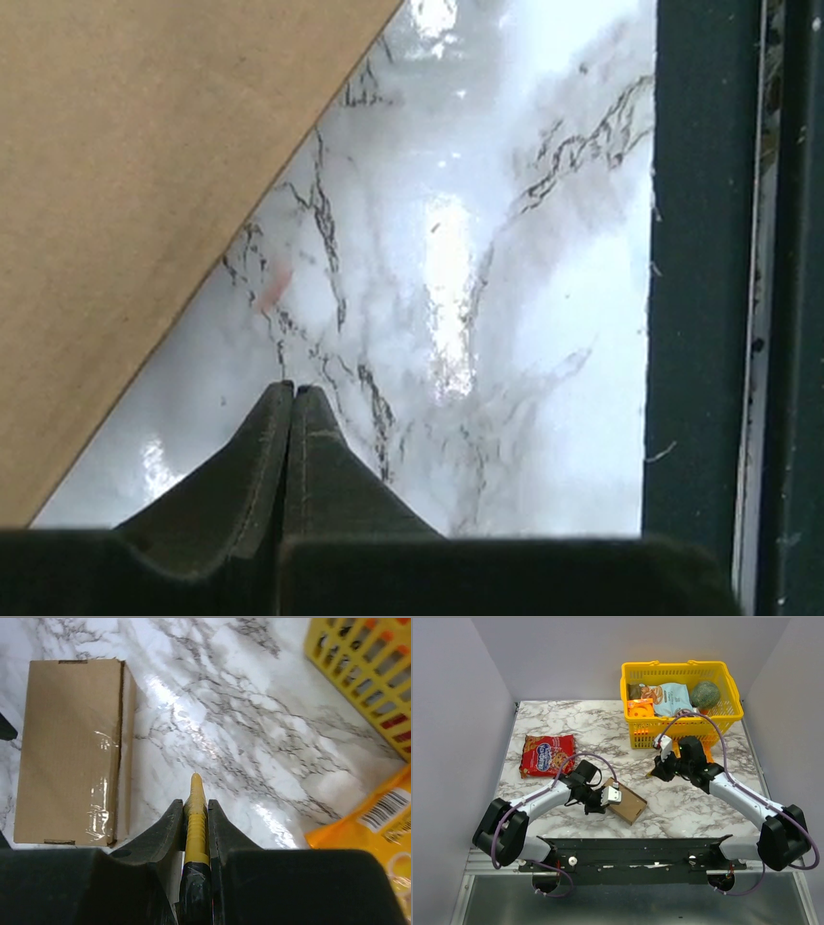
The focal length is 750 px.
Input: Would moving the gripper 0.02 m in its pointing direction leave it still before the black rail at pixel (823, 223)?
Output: yes
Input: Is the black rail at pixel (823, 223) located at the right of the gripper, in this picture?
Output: yes
